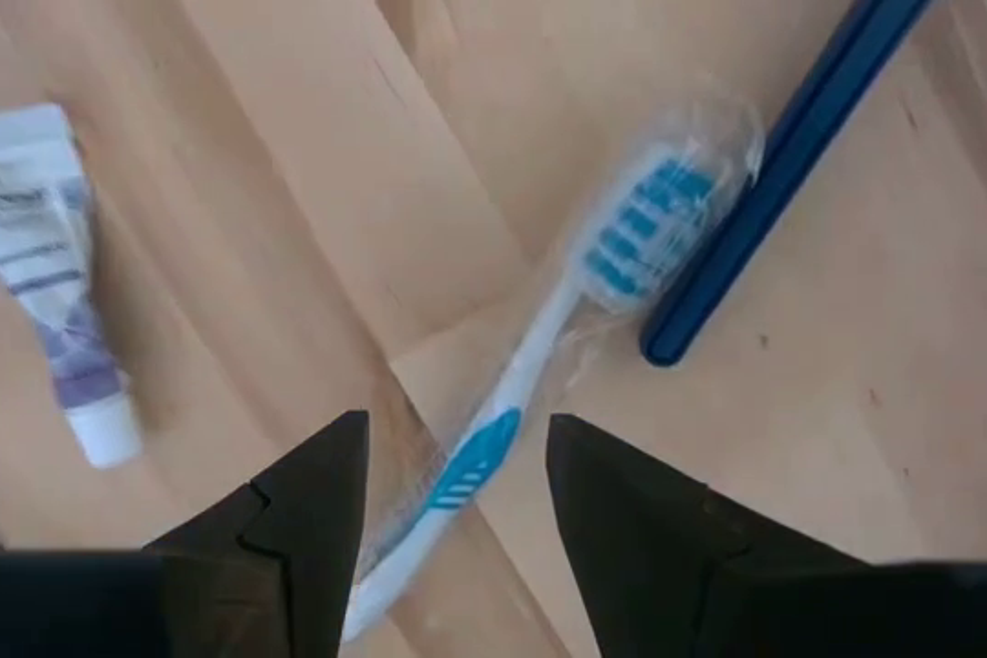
Taking x to grow rightward, would the offset dx = x_object - x_centre for the tube located at <35, 256> be negative or positive?
Negative
If the tube located at <35, 256> slid into the white-and-blue wrapped toothbrush located at <567, 348>, which way would the white-and-blue wrapped toothbrush located at <567, 348> get knocked from the camera's view, right or left?
Right
